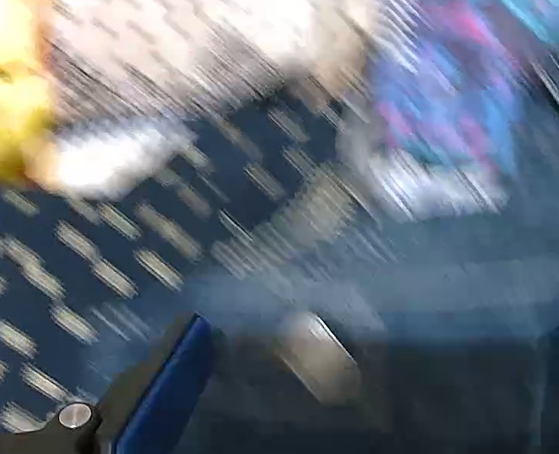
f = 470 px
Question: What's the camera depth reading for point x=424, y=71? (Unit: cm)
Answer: 23.0

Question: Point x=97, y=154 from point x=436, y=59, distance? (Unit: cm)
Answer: 19.9

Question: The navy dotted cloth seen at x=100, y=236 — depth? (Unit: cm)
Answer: 21.4

